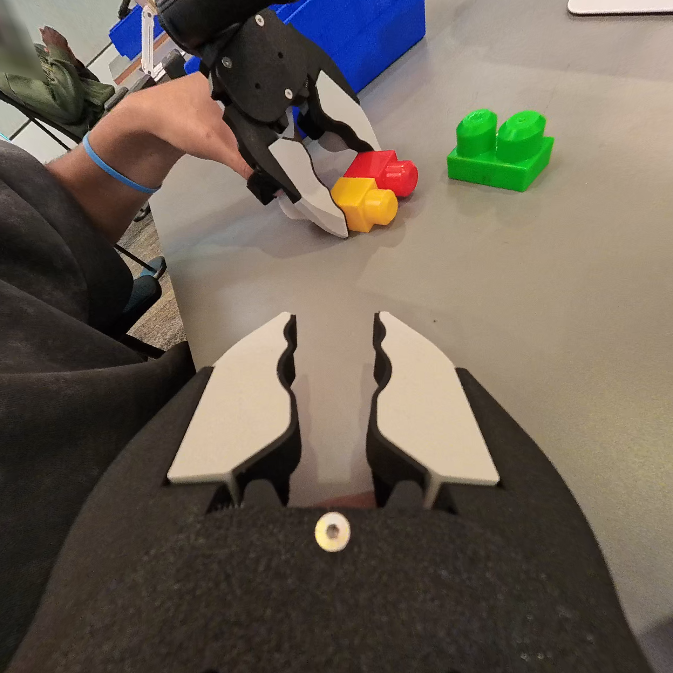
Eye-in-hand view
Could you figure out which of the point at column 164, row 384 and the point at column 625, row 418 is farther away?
point at column 164, row 384

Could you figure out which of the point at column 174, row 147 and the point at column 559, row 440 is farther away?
point at column 174, row 147

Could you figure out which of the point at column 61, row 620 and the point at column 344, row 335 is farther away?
point at column 344, row 335

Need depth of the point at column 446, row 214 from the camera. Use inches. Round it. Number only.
9

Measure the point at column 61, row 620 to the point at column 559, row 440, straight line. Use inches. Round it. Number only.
7

